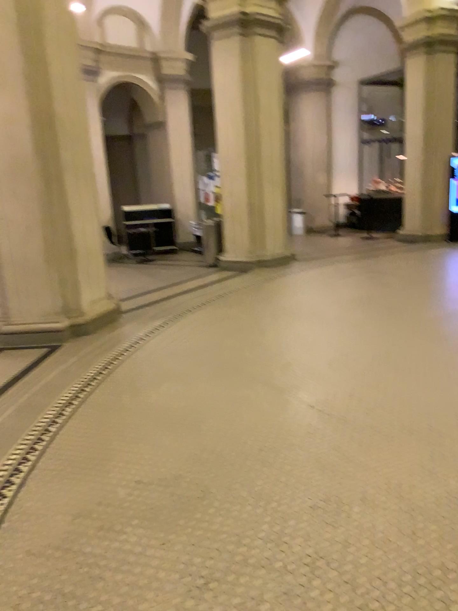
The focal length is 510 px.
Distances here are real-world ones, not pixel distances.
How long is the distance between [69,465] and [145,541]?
2.84 feet

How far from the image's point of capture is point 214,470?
275 centimetres

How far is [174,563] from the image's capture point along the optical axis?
2104mm

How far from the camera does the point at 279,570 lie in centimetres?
204

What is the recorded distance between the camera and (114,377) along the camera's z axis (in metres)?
4.15

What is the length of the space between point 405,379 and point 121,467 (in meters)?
2.17

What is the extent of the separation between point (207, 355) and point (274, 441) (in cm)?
158

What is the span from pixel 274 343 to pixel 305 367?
560 millimetres

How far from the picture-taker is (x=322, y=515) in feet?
7.62

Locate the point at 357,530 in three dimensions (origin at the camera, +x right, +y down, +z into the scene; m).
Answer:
(0.57, 1.01, 2.21)

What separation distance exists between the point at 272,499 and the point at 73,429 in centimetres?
149

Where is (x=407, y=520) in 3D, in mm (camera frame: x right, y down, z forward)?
(799, 983, 2248)

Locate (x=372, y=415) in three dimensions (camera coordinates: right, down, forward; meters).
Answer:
(0.93, 0.75, 3.25)

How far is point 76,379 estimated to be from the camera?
4.16 m

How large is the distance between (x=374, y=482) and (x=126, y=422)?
64.4 inches

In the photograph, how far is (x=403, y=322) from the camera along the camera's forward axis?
192 inches

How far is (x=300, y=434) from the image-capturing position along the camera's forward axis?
306 centimetres

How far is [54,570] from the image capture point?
210cm
